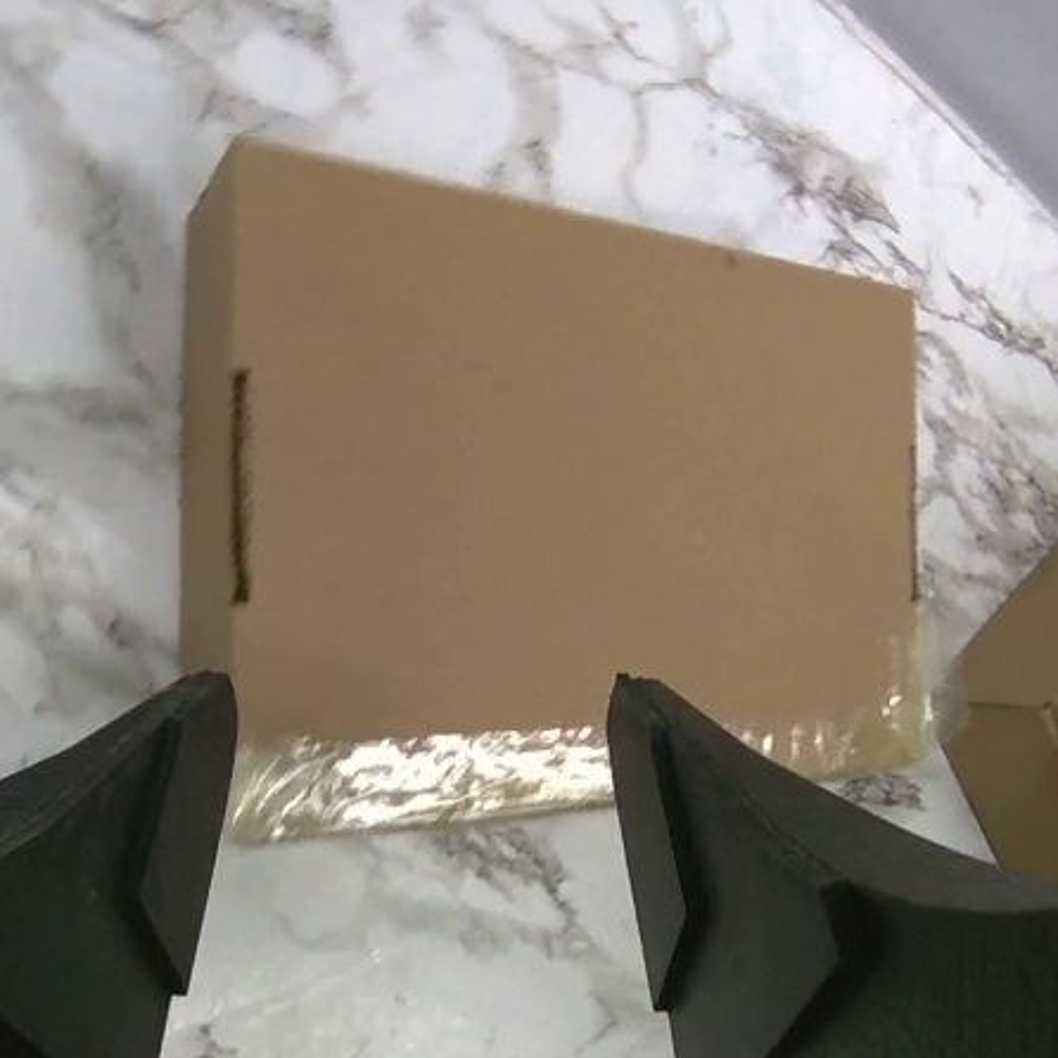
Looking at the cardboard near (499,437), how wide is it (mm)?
155 mm
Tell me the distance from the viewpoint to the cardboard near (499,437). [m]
0.27 m
